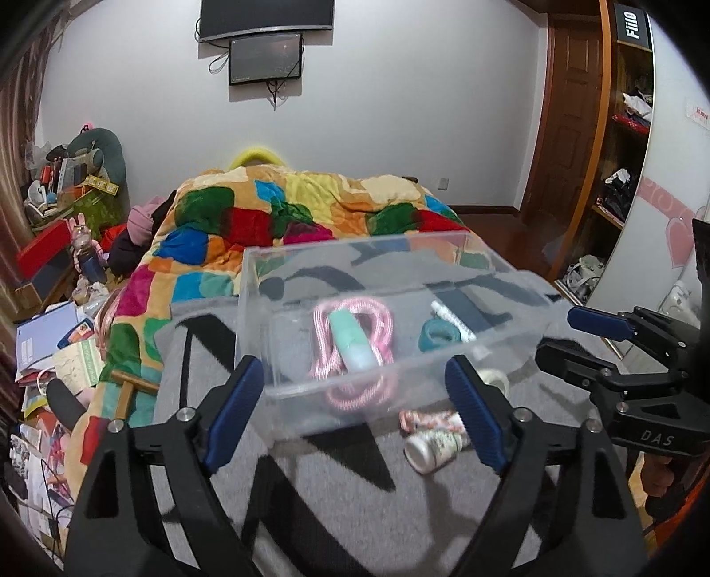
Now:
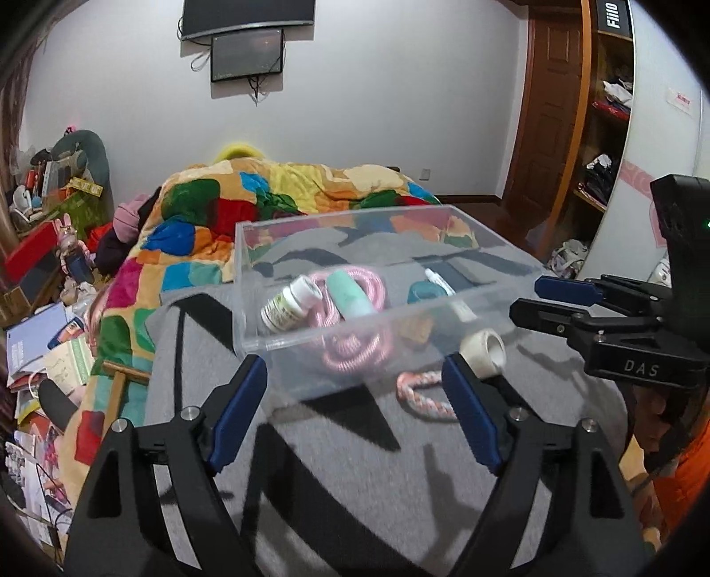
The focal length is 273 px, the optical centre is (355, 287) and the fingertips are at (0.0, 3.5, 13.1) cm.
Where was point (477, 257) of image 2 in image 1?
[491, 284]
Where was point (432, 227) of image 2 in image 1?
[449, 244]
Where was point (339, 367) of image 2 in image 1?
[341, 406]
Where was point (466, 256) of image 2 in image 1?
[480, 283]
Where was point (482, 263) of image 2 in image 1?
[496, 292]
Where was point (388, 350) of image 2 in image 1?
[391, 391]
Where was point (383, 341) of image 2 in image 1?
[387, 383]
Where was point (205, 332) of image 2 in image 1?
[210, 355]
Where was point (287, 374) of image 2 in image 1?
[289, 409]
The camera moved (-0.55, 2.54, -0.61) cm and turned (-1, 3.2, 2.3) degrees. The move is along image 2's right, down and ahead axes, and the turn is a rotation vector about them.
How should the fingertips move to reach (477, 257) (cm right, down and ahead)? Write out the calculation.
In image 1: (491, 284)
Lens distortion: too large to triangulate
Depth ≈ 29.5 cm
Right of the camera ≈ 14.2 cm
Down from the camera ≈ -3.5 cm
Offset = (right, down, depth) - fingertips = (14.2, -3.5, 29.5) - (0.0, 3.5, 13.1) = (14.2, -7.0, 16.4) cm
Is that point where the fingertips would close? no
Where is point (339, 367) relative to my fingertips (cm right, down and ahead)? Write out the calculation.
In image 1: (341, 406)
Lens distortion: too large to triangulate
Depth ≈ 17.1 cm
Right of the camera ≈ -1.0 cm
Down from the camera ≈ 5.2 cm
Offset = (right, down, depth) - fingertips = (-1.0, 5.2, 17.1) - (0.0, 3.5, 13.1) = (-1.0, 1.7, 4.0) cm
Is that point where the fingertips would close? no
